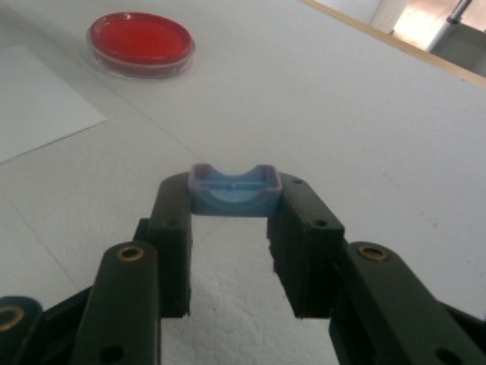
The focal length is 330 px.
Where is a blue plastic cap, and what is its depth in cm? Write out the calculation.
Location: (234, 190)
Edges: (190, 190), (280, 190)
Span in pixels = 280 - 190 = 90 px
Physical span ≈ 2.2 cm
Depth = focal length * physical span / span in pixels = 330 * 2.2 / 90 = 8.1 cm
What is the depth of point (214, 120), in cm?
21.5
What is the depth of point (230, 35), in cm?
30.4
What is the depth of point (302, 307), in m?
0.069
